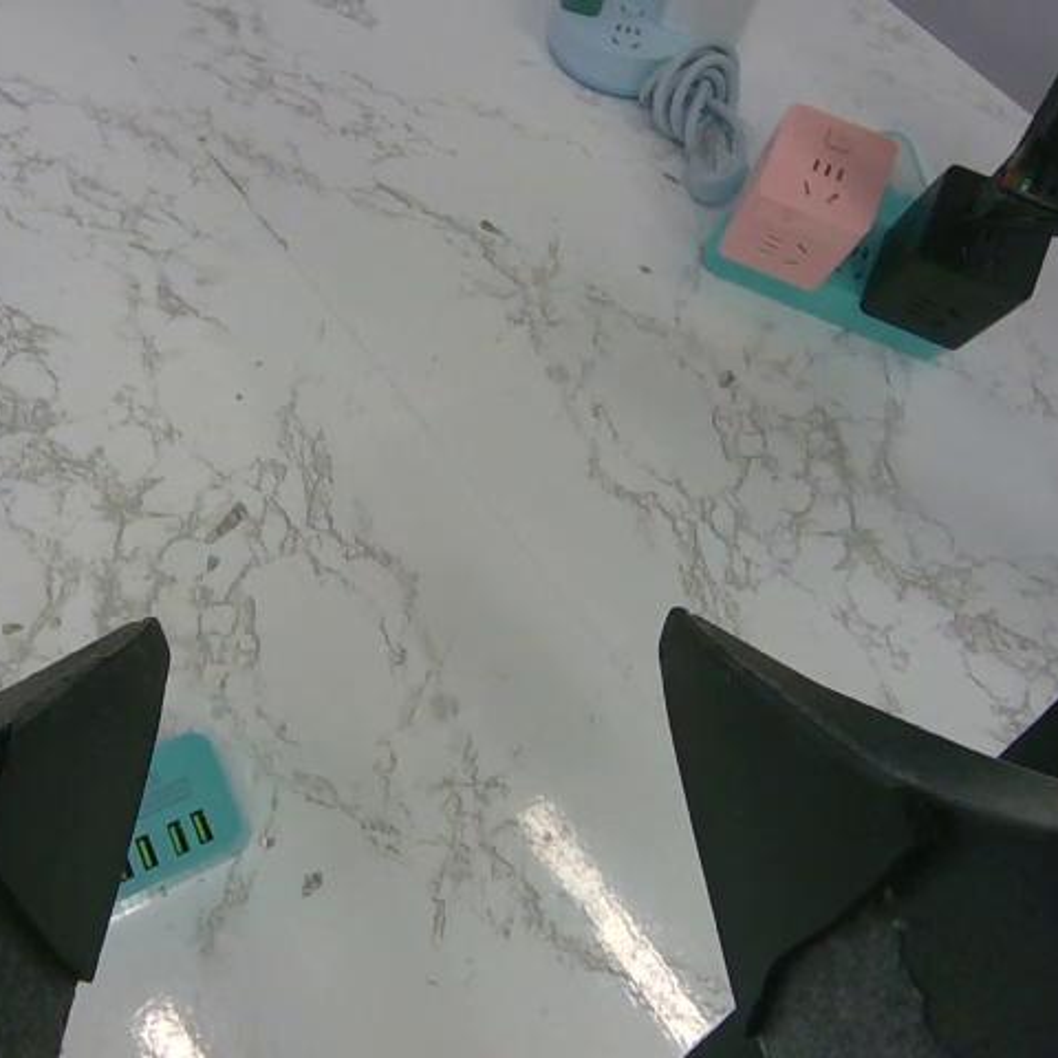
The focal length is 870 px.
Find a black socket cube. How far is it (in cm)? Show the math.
Position in the image: (953, 274)
Opposite edges: (897, 221), (1004, 317)
Size in pixels = √((1004 - 897)² + (317 - 221)²) = 144 px
Physical size ≈ 7.2 cm
Depth = focal length × physical size / size in pixels = 870 × 7.2 / 144 = 43.5 cm
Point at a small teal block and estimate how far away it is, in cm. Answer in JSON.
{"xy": [190, 827], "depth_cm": 32.8}
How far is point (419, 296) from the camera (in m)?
0.48
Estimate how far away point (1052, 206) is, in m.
0.34
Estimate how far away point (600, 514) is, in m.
0.44
